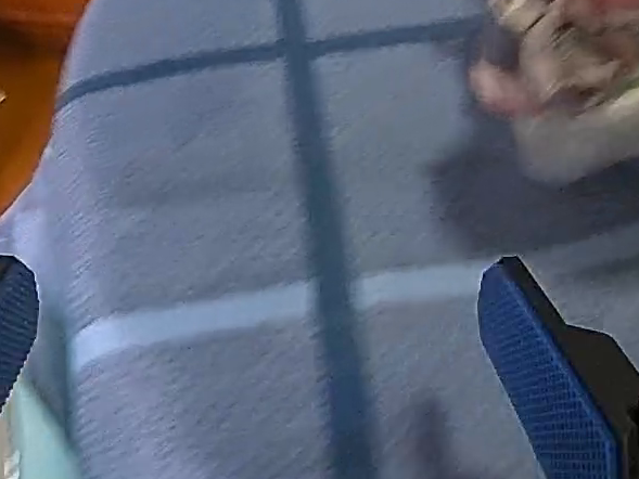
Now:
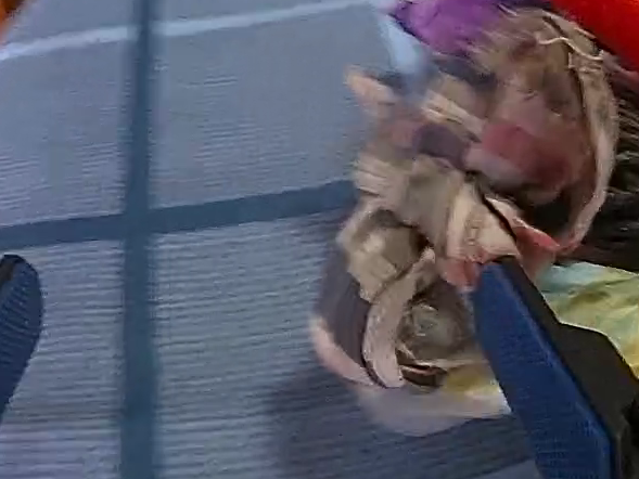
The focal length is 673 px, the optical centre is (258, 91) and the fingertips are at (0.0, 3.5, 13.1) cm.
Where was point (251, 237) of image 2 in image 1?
[394, 56]
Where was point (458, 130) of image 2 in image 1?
out of view
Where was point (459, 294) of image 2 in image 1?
[591, 26]
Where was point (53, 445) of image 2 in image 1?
[242, 212]
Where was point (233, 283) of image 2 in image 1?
[385, 87]
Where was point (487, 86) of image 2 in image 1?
out of view
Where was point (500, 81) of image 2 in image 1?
out of view
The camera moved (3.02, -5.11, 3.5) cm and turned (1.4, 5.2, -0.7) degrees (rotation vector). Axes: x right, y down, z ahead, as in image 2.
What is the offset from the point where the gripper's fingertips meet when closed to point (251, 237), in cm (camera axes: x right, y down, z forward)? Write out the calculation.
In image 1: (394, 56)
Lens distortion: small
With the camera's turn undone = (394, 56) rotated by (-1.4, -5.2, 0.7) degrees = (332, 74)
Parallax in y = 74 - 237 = -163 px
Pixels from centre = 74 - 91 = -17 px
Depth = (focal length * move down - pixels from centre * move ahead) / parallax = (673 * (-5.11) - (-17) * 3.5) / (-163) = (-3439.03 - (-59.5)) / (-163) = -3379.53 / (-163) = 20.7 cm
Right of the camera = (x - centre x) * depth / focal length = (251 - 258) * 20.7 / 673 = -0.2 cm
Down from the camera = (y - centre y) * depth / focal length = (237 - 91) * 20.7 / 673 = 4.5 cm
Offset = (right, down, depth) - fingertips = (-0.2, 4.5, 20.7) - (0.0, 3.5, 13.1) = (-0.2, 1.0, 7.6) cm
Between the fingers? no
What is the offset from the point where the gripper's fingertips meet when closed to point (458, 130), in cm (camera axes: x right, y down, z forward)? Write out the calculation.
In image 1: out of view, so can't triangulate
Estimated depth: about 14.3 cm
Right of the camera: about 4.4 cm
Down from the camera: about 0.9 cm
Offset = (right, down, depth) - fingertips = (4.4, 0.9, 14.3) - (0.0, 3.5, 13.1) = (4.4, -2.6, 1.2) cm
Between the fingers? no
